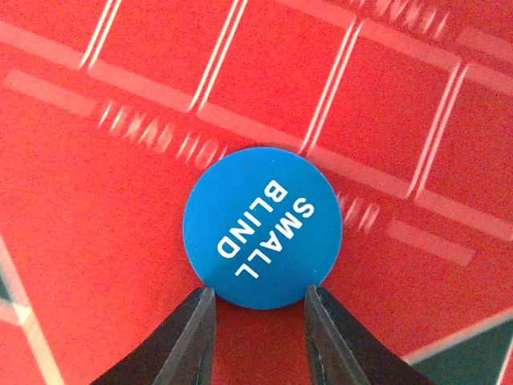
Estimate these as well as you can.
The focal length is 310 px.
Query: Please work out how wide the blue disc button seen at x=262, y=227 is. Tell me briefly.
Result: About 4.6 centimetres, judging by the image.
